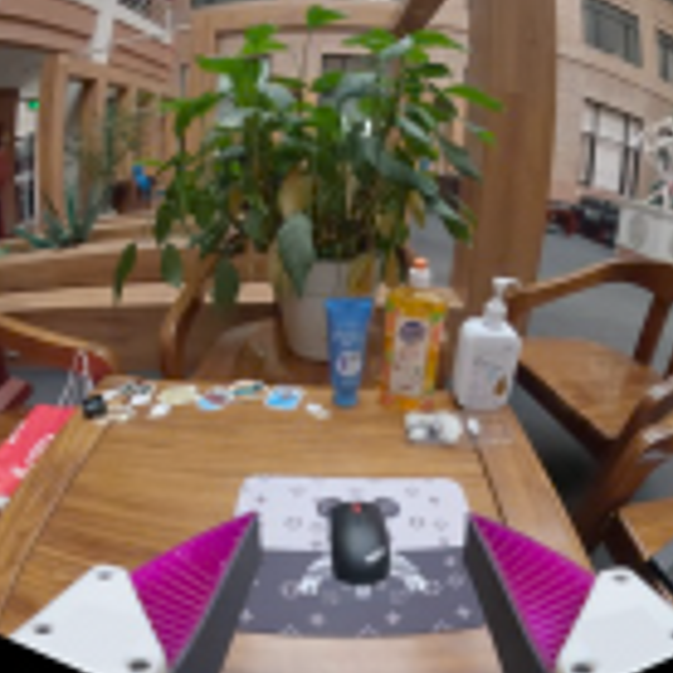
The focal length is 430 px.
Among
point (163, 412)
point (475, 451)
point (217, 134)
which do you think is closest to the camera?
point (475, 451)

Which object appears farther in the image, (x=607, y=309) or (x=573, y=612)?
(x=607, y=309)

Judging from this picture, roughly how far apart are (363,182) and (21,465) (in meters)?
0.921

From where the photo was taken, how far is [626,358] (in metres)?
1.196

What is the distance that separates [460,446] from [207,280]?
0.836 metres

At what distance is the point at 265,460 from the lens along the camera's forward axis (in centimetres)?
51.0

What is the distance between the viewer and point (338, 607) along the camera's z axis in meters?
0.321

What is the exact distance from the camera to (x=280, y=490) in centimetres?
45.8

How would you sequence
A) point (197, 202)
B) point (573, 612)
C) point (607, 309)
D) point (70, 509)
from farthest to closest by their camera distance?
point (607, 309), point (197, 202), point (70, 509), point (573, 612)

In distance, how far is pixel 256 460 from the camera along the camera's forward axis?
506 mm

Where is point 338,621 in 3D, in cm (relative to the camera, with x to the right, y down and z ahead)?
(-0.1, 24.4, 30.8)

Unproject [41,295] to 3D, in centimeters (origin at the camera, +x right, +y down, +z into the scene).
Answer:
(-153.0, -24.0, 180.6)

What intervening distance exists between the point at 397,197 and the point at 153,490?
83.8cm

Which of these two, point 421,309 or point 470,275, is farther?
point 470,275

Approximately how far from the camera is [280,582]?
1.127 ft

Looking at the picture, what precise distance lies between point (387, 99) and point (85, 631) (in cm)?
101.9

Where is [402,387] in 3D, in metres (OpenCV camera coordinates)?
(0.094, 0.073, 0.605)

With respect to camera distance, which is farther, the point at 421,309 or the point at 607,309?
the point at 607,309

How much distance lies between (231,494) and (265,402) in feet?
0.644

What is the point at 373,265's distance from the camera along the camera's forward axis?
101.3cm

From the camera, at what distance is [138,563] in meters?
0.348

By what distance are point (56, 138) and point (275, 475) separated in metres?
5.685

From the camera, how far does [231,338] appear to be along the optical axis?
1.268 metres
